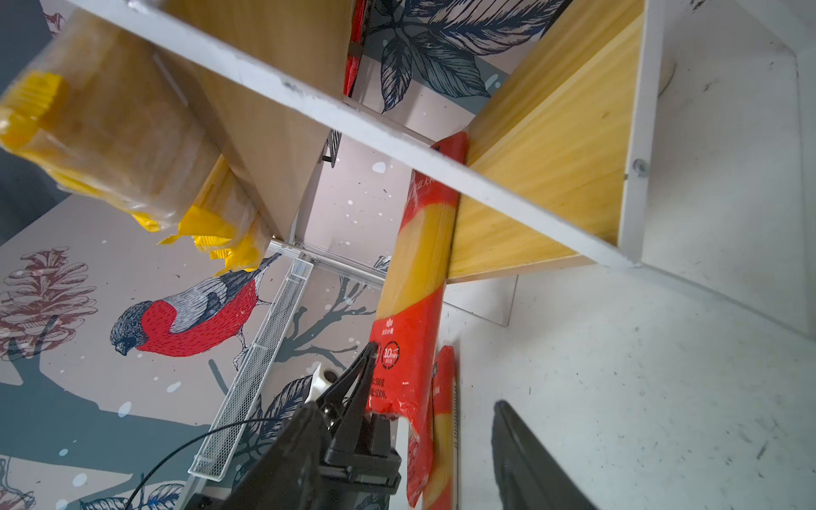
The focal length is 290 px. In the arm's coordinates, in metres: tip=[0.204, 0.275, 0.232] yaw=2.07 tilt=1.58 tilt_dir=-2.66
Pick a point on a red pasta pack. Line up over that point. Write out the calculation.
Red pasta pack: pixel (415, 273)
Going straight down, the gripper lands: below the image
Offset right in the image ≈ -0.042 m
Offset up in the image ≈ 0.176 m
Image right, in the arm's axes = (cos(yaw), sin(yaw)) = (cos(2.07), sin(2.07)) = (-0.479, 0.878)
Image up, in the arm's axes = (-sin(yaw), cos(yaw)) = (-0.878, -0.479)
Move = offset right · image right + offset up · image up = -0.042 · (-0.479, 0.878) + 0.176 · (-0.878, -0.479) = (-0.134, -0.121) m
New position = tip + move = (0.204, 0.275) + (-0.134, -0.121) = (0.070, 0.154) m
Distance to move = √((-0.134)² + (-0.121)²) = 0.181 m
Already lined up (within 0.02 m)? 0.181 ≥ 0.02, so no
